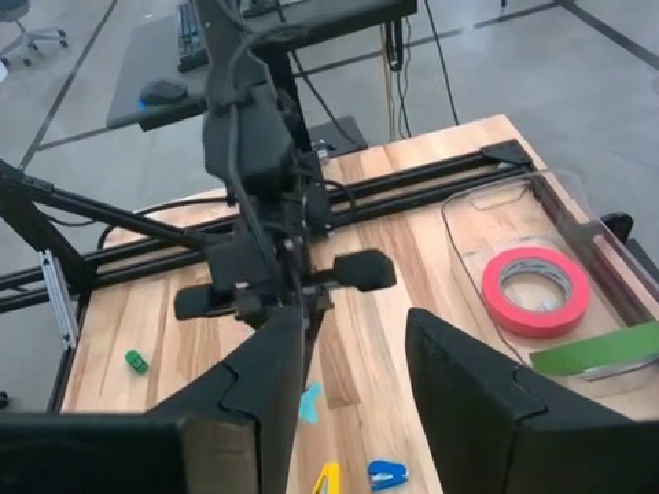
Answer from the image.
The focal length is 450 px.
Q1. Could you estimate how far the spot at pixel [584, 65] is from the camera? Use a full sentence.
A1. The distance from the camera to the spot at pixel [584, 65] is 2.36 meters.

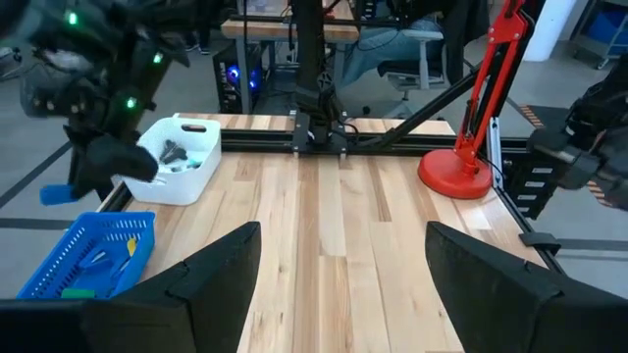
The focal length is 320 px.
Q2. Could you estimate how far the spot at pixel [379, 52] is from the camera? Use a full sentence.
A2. The distance from the camera to the spot at pixel [379, 52] is 2.01 meters.

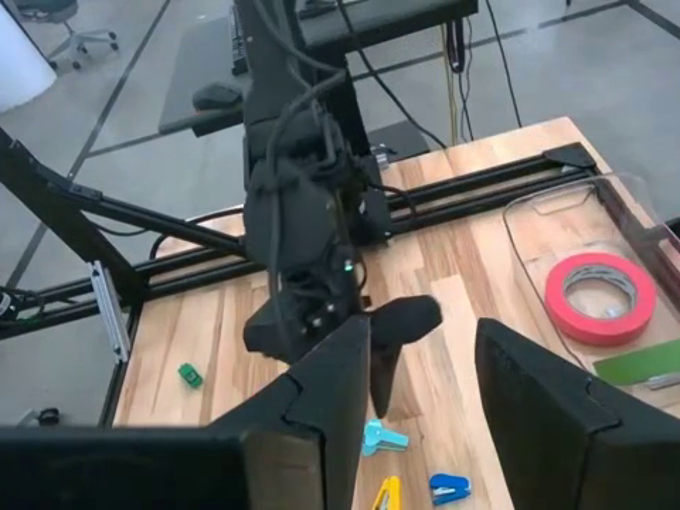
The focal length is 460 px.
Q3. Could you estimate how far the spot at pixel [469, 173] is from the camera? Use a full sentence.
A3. The distance from the camera to the spot at pixel [469, 173] is 0.74 meters.

